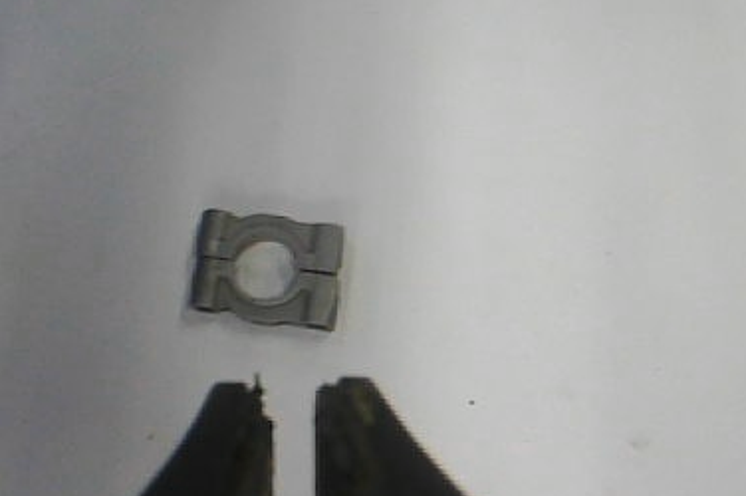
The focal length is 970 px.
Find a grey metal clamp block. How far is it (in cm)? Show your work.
Pixel: (308, 302)
Opposite edges: (197, 261), (337, 277)
Size in pixels = √((337 − 197)² + (277 − 261)²) = 141 px
True size ≈ 5.1 cm
Depth = focal length × true size ÷ size in pixels = 970 × 5.1 ÷ 141 = 35.1 cm
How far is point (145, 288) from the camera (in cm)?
36.0
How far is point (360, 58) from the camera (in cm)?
38.3
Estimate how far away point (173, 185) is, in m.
0.373
